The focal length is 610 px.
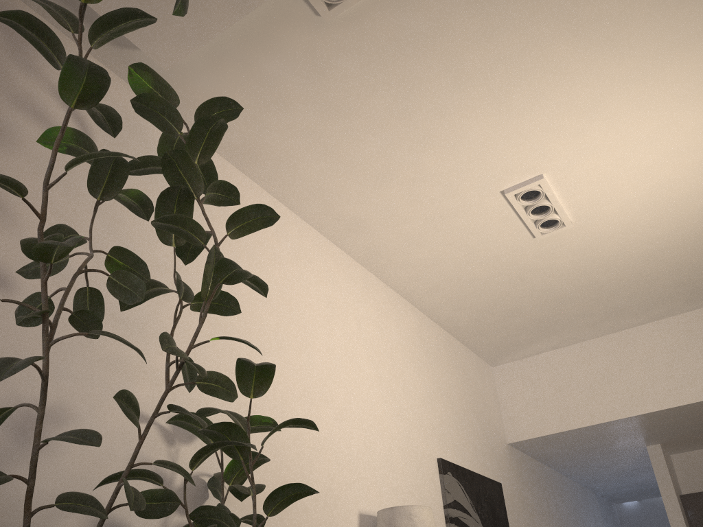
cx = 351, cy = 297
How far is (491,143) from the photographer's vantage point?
3490 millimetres

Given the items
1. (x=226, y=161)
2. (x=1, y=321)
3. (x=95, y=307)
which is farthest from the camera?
(x=226, y=161)

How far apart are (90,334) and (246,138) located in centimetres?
199

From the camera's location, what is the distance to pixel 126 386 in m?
2.38

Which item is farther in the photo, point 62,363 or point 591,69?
point 591,69

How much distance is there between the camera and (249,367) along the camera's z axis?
6.59ft

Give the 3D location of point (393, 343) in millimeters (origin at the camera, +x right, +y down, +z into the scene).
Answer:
(311, 349, 4554)

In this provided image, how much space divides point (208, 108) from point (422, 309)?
10.2ft

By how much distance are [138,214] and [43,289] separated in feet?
2.87

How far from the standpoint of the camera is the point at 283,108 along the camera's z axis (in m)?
3.17

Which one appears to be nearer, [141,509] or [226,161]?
[141,509]

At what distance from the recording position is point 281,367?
327cm

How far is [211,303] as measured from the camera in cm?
209

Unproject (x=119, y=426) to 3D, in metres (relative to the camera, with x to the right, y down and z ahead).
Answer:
(-0.88, 0.49, 2.29)

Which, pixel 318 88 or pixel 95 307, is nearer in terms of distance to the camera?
pixel 95 307

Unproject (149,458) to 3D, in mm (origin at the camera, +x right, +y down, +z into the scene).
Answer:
(-785, 626, 2359)

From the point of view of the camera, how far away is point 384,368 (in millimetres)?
4296

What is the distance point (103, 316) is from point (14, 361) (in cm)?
53

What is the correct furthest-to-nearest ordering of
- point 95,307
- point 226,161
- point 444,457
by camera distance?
point 444,457 > point 226,161 > point 95,307

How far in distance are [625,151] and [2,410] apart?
3.48 metres

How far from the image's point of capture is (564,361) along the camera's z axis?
6026 millimetres

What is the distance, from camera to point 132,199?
2175 mm

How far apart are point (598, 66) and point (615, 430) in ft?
12.9
